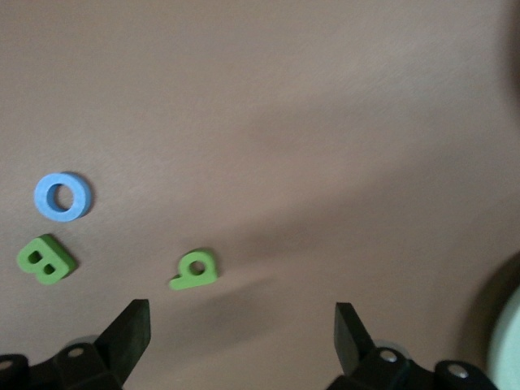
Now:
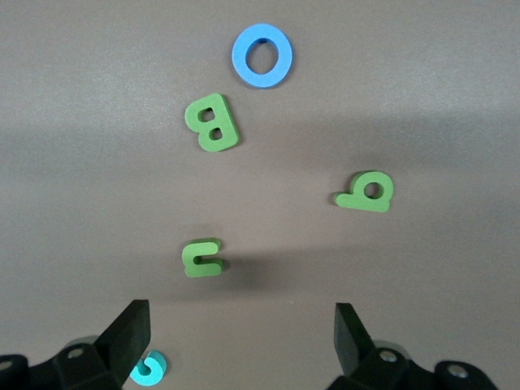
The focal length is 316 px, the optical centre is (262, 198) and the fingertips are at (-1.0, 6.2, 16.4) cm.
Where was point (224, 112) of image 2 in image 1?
[49, 250]
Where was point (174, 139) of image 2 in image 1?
[14, 284]
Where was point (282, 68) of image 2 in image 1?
[80, 201]
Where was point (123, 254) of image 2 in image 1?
out of view
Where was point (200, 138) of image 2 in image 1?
[37, 276]
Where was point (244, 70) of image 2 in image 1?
[50, 212]
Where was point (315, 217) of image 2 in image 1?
[161, 305]
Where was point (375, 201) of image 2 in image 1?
[203, 276]
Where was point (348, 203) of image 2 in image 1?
[182, 285]
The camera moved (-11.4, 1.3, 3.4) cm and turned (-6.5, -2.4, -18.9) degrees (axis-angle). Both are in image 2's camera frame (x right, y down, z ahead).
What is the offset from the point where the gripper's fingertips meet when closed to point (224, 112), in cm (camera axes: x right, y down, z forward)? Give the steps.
In image 1: (49, 250)
Lens distortion: small
Without the rotation = (49, 250) rotated by (6.5, 2.4, 18.9) degrees = (68, 146)
Shift in x = 68 - 224 = -156 px
Pixels from centre = 68 - 262 = -194 px
Depth = (focal length × move right - pixels from centre × move ahead) / shift = (316 × (-11.4) - (-194) × 3.4) / (-156) = (-3602.4 - (-659.6)) / (-156) = -2942.8 / (-156) = 18.9 cm
Right of the camera = (x - centre x) × depth / focal length = (224 - 262) × 18.9 / 316 = -2.3 cm
Down from the camera = (y - centre y) × depth / focal length = (112 - 198) × 18.9 / 316 = -5.1 cm
From the fingertips = (right, down, depth) - fingertips = (-2.3, -5.1, 18.9) - (-1.0, 6.2, 16.4) = (-1.3, -11.3, 2.5) cm
Between the fingers? no
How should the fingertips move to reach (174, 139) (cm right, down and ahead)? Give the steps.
In image 1: (14, 284)
Lens distortion: small
Without the rotation = (14, 284) rotated by (6.5, 2.4, 18.9) degrees = (29, 166)
Shift in x = 29 - 174 = -145 px
Pixels from centre = 29 - 262 = -233 px
Depth = (focal length × move right - pixels from centre × move ahead) / shift = (316 × (-11.4) - (-233) × 3.4) / (-145) = (-3602.4 - (-792.2)) / (-145) = -2810.2 / (-145) = 19.4 cm
Right of the camera = (x - centre x) × depth / focal length = (174 - 262) × 19.4 / 316 = -5.4 cm
Down from the camera = (y - centre y) × depth / focal length = (139 - 198) × 19.4 / 316 = -3.6 cm
From the fingertips = (right, down, depth) - fingertips = (-5.4, -3.6, 19.4) - (-1.0, 6.2, 16.4) = (-4.4, -9.8, 3.0) cm
Between the fingers? no
